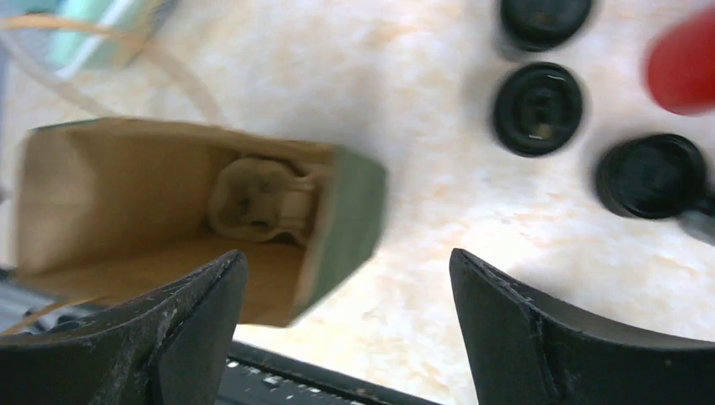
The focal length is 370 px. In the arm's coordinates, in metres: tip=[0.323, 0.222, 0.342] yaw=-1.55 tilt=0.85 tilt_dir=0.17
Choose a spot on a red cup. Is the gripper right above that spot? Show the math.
Red cup: pixel (681, 59)
Going straight down, the gripper lands at: (393, 213)
Offset right in the image: about 0.286 m
Offset up in the image: about 0.161 m
Image right, in the arm's axes = (cos(yaw), sin(yaw)) = (cos(-1.55), sin(-1.55)) = (0.021, -1.000)
Image up, in the arm's axes = (-sin(yaw), cos(yaw)) = (1.000, 0.021)
Move = offset right * image right + offset up * image up = 0.286 * (0.021, -1.000) + 0.161 * (1.000, 0.021) = (0.167, -0.283) m
Target = tip + move = (0.323, 0.222) + (0.167, -0.283) = (0.490, -0.061) m
Length of the move = sqrt(0.167^2 + (-0.283)^2) = 0.329 m
Lined up (within 0.02 m)? 0.329 >= 0.02, so no
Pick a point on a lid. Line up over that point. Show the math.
Lid: pixel (540, 100)
Going straight down, the gripper lands at: (393, 213)
Offset right in the image: about 0.140 m
Offset up in the image: about 0.113 m
Image right, in the arm's axes = (cos(yaw), sin(yaw)) = (cos(-1.55), sin(-1.55)) = (0.021, -1.000)
Image up, in the arm's axes = (-sin(yaw), cos(yaw)) = (1.000, 0.021)
Move = offset right * image right + offset up * image up = 0.140 * (0.021, -1.000) + 0.113 * (1.000, 0.021) = (0.116, -0.138) m
Target = tip + move = (0.323, 0.222) + (0.116, -0.138) = (0.439, 0.084) m
Length of the move = sqrt(0.116^2 + (-0.138)^2) = 0.180 m
Lined up before moving (within 0.02 m)? 0.180 >= 0.02, so no
